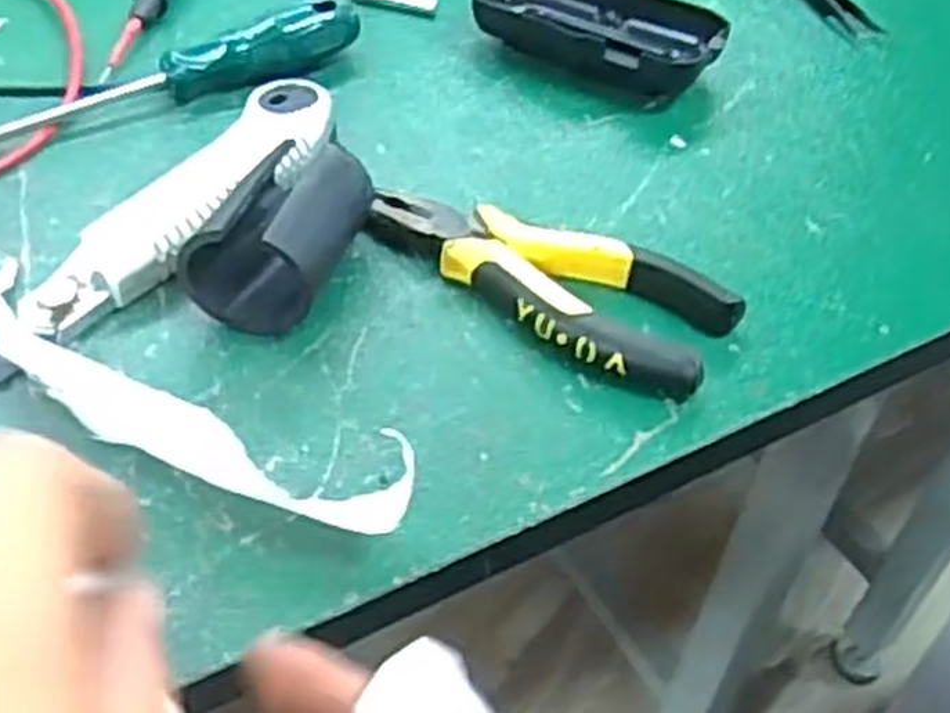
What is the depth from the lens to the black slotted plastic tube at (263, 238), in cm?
36.2
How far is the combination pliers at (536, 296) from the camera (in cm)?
37.9
